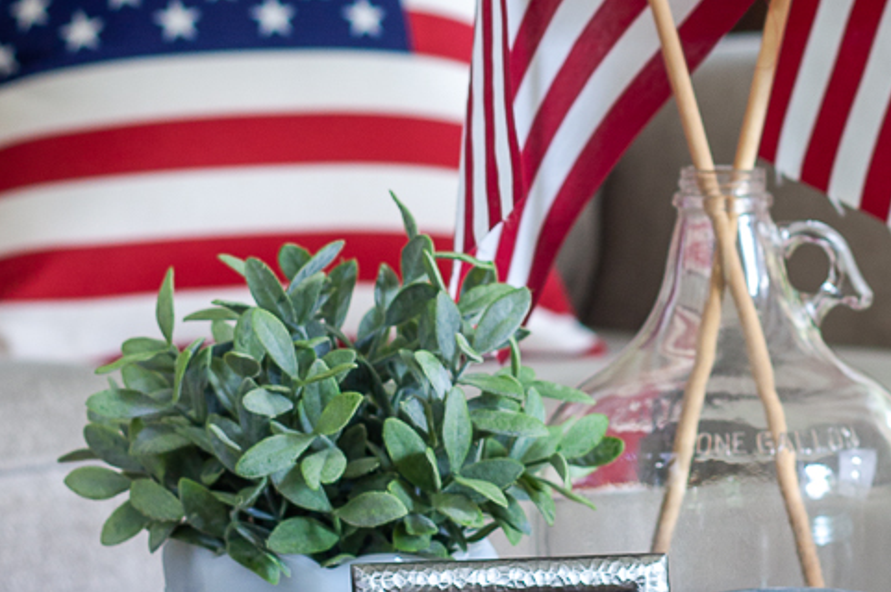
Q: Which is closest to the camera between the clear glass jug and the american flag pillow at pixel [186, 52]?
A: the clear glass jug
